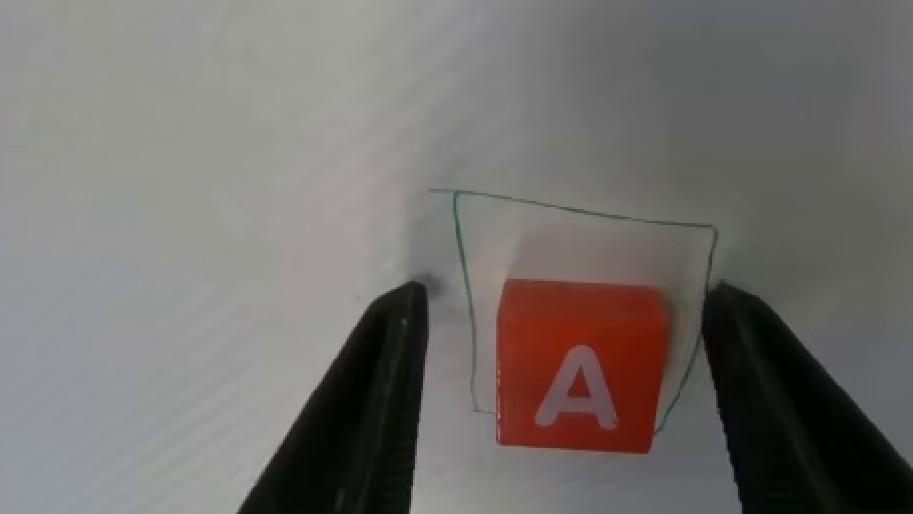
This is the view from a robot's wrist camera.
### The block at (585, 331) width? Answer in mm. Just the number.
28

